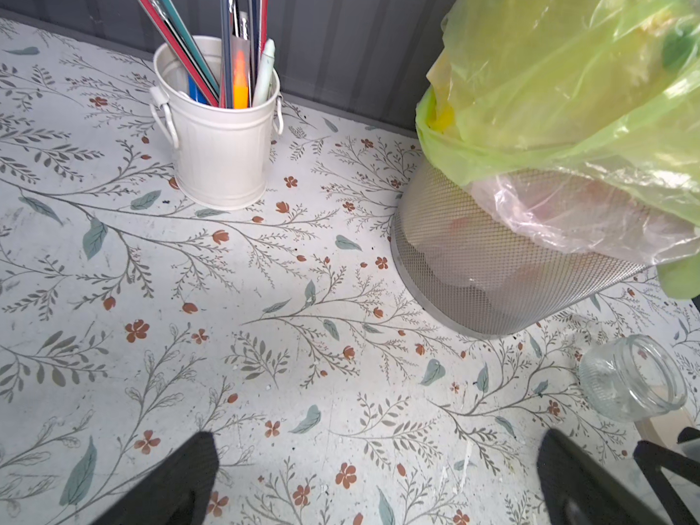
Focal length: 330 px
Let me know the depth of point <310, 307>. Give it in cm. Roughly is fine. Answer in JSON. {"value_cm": 33}
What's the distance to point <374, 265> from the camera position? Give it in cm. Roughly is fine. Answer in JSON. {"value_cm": 37}
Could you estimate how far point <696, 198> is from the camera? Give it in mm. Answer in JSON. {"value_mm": 152}
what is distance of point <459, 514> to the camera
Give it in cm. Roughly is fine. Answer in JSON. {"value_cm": 27}
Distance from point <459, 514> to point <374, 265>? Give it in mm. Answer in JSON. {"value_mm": 229}
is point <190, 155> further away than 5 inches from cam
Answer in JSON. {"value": true}
